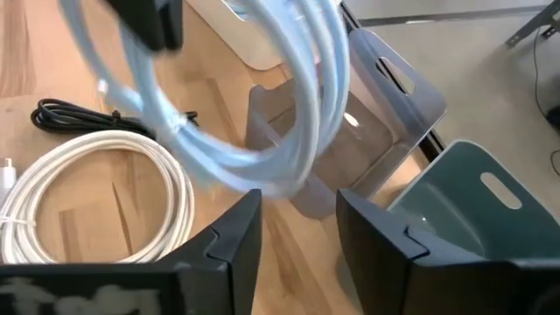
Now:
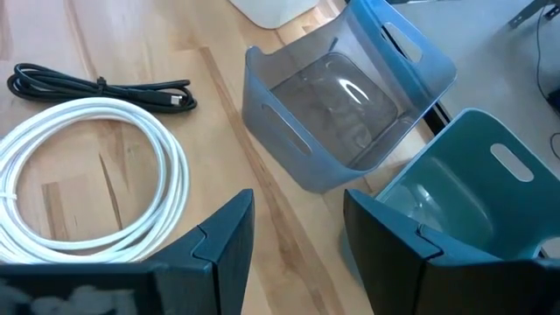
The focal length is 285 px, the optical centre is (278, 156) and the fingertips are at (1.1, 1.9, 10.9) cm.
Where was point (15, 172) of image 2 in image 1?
[35, 201]
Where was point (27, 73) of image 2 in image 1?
[49, 107]
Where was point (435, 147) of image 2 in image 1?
[429, 174]
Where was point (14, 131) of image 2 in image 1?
[36, 163]
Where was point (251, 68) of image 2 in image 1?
[253, 104]
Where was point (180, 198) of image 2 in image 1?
[186, 226]
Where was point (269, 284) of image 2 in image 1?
[270, 309]
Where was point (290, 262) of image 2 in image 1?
[289, 286]
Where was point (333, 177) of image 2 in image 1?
[331, 202]
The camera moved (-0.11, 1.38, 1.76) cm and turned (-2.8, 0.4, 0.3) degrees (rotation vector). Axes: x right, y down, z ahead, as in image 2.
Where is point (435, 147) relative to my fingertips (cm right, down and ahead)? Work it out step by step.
In image 1: (429, 174)
Lens distortion: small
Corrected for the turn = (429, 174) rotated by (2.8, -0.4, -0.3) degrees = (426, 159)
Disparity in y = 159 - 147 = 12 px
Pixels from centre = 159 - 156 = 3 px
Depth = (focal length * move down - pixels from centre * move ahead) / disparity = (285 * 1.38 - 3 * 1.76) / 12 = (393.3 - 5.28) / 12 = 388.02 / 12 = 32.3 cm
Right of the camera = (x - centre x) * depth / focal length = (435 - 278) * 32.3 / 285 = 17.8 cm
Down from the camera = (y - centre y) * depth / focal length = (147 - 156) * 32.3 / 285 = -1.0 cm
Offset = (right, down, depth) - fingertips = (17.8, -1.0, 32.3) - (1.1, 1.9, 10.9) = (16.7, -2.9, 21.4) cm
Between the fingers? no
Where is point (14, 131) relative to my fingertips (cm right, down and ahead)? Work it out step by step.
In image 1: (36, 163)
Lens distortion: small
Corrected for the turn = (36, 163) rotated by (2.8, -0.4, -0.3) degrees = (33, 150)
Disparity in x = 33 - 14 = 19 px
Pixels from centre = 33 - 278 = -245 px
Depth = (focal length * move right - pixels from centre * move ahead) / disparity = (285 * (-0.11) - (-245) * 1.76) / 19 = (-31.35 - (-431.2)) / 19 = 399.85 / 19 = 21.0 cm
Right of the camera: about -19.7 cm
Down from the camera: about -1.9 cm
Offset = (right, down, depth) - fingertips = (-19.7, -1.9, 21.0) - (1.1, 1.9, 10.9) = (-20.8, -3.8, 10.1) cm
Between the fingers? no
